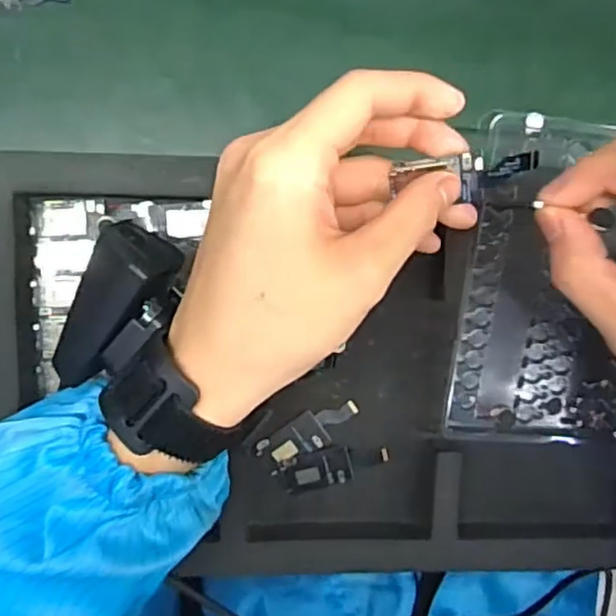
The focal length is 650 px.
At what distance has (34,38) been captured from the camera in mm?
353

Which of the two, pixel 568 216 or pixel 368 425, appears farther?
pixel 368 425

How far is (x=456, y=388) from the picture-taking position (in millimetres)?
345

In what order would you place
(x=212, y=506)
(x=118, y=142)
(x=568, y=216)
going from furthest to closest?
(x=118, y=142) > (x=212, y=506) > (x=568, y=216)

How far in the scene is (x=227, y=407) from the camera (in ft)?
0.778

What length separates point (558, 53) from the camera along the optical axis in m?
0.366

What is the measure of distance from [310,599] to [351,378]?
20.6cm

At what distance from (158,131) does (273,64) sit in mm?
75

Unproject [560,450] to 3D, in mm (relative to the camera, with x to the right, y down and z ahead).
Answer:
(144, 81, 364)

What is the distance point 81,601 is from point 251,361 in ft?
0.365

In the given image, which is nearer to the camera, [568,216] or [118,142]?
[568,216]

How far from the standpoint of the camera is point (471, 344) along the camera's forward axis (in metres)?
0.339

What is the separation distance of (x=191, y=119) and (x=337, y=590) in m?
0.343

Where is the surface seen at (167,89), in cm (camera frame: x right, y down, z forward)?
(-7.7, -12.1, 36.4)

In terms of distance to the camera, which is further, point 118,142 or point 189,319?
point 118,142

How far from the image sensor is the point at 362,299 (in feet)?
0.788

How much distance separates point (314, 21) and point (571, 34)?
144mm

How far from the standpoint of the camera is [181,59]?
365 mm

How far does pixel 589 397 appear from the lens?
360 mm

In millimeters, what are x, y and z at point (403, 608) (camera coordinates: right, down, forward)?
(69, 216, 460)

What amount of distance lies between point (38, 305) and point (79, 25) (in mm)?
153

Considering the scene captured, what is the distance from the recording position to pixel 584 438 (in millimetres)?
362

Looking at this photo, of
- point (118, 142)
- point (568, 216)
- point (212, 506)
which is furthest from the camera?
point (118, 142)
